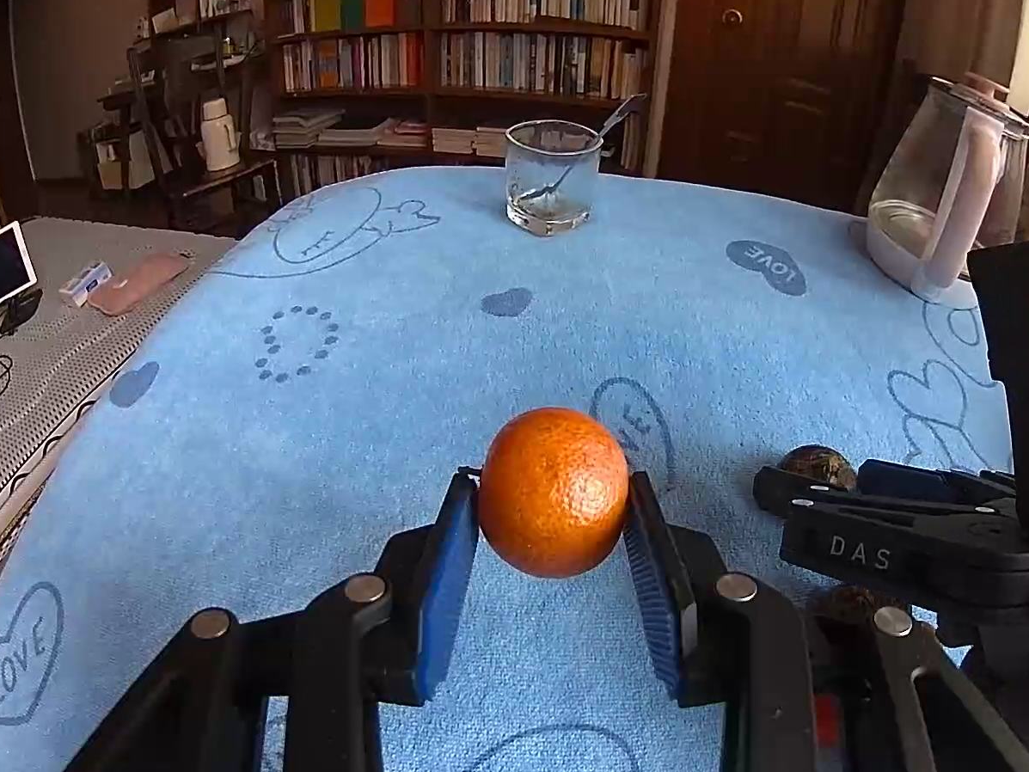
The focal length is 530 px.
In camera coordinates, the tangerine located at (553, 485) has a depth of 10.3 cm.
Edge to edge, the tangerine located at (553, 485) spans 3.1 cm.
